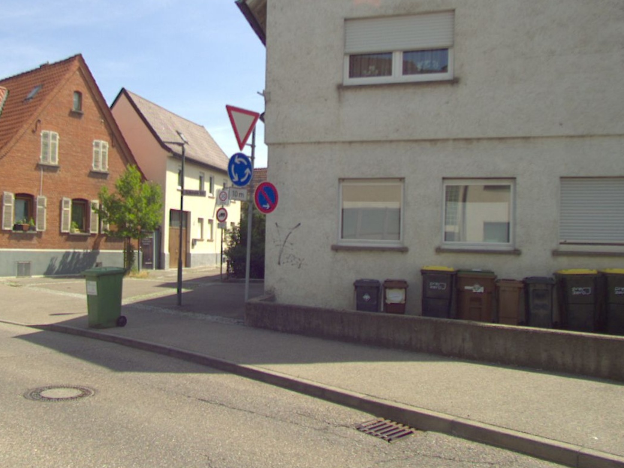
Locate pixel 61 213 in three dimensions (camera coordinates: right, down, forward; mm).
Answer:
(-10958, -890, 24883)

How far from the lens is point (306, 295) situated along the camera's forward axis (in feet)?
38.6

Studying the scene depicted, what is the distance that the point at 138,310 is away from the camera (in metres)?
13.7

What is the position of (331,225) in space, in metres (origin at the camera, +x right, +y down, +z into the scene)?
(0.35, -0.15, 11.72)

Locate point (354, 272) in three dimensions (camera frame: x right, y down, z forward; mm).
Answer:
(769, 709, 11633)

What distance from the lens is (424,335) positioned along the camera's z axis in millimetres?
8378

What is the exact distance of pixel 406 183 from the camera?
11.6m

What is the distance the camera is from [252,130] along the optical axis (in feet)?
34.8

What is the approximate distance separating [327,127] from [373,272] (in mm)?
2820

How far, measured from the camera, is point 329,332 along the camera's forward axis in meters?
9.30

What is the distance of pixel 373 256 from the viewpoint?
457 inches

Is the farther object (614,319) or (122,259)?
(122,259)

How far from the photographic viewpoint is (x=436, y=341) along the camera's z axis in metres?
8.29

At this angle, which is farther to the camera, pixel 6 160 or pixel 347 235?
pixel 6 160

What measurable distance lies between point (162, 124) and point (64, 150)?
9.78 m

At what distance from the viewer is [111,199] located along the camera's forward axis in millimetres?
27231

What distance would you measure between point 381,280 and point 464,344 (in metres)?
3.59

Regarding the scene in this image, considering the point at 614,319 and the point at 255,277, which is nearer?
the point at 614,319

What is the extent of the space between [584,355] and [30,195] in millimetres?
22154

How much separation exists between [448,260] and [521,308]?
1427mm

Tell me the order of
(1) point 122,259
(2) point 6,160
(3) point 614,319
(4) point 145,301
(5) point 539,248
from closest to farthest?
(3) point 614,319
(5) point 539,248
(4) point 145,301
(2) point 6,160
(1) point 122,259

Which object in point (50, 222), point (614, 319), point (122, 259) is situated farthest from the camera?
point (122, 259)

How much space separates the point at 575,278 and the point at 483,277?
1344 millimetres
